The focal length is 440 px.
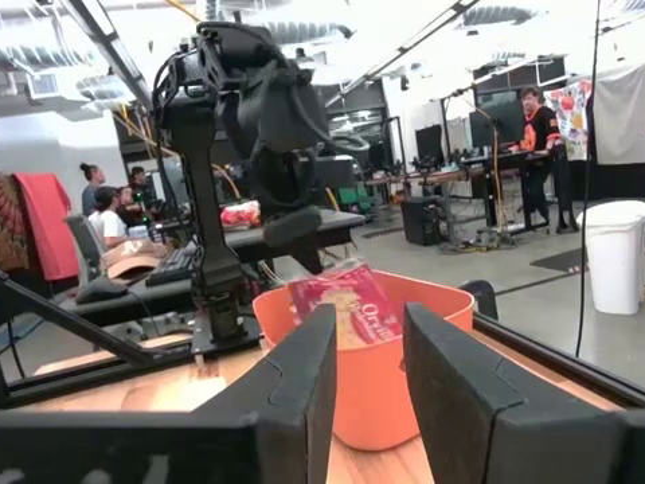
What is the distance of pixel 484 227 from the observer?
4.528 metres

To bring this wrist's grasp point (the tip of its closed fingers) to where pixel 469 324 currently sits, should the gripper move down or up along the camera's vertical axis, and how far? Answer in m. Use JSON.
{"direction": "down", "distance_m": 0.067}

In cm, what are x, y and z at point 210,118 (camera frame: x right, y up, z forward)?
(-17.0, 18.8, 66.6)

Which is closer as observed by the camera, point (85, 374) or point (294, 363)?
point (294, 363)

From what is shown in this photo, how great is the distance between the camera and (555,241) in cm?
412.8

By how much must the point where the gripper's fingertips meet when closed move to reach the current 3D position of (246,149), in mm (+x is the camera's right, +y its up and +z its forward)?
(-91, 114, 342)

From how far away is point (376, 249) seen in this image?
5011 millimetres

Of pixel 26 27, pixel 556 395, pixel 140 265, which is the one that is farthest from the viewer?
pixel 26 27

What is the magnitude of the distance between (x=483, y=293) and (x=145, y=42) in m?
4.394

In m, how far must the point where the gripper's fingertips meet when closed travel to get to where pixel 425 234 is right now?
4.764

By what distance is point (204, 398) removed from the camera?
1.960 ft

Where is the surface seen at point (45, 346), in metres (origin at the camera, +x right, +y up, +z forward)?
(-1.956, -0.736, 3.082)

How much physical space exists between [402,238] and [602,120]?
8.406 ft

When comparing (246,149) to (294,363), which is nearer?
(294,363)

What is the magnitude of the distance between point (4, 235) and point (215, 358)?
3.668 metres

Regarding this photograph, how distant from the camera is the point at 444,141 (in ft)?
15.957

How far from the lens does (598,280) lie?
244.0 centimetres

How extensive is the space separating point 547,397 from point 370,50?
5.767 meters

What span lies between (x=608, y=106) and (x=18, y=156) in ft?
20.563

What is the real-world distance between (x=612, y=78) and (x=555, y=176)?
1.295 m

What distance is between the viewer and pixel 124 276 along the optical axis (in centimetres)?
121.3

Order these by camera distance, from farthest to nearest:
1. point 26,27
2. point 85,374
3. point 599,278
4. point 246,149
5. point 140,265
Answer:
point 26,27 → point 599,278 → point 140,265 → point 85,374 → point 246,149

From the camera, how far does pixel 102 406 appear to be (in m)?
0.628

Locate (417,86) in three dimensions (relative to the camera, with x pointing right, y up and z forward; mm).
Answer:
(1215, 1980, 5496)

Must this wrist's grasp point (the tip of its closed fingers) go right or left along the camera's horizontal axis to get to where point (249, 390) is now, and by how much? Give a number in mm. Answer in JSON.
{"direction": "left", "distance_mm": 24}

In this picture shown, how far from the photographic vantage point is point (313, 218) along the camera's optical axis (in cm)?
42.0

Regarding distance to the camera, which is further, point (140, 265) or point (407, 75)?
point (407, 75)
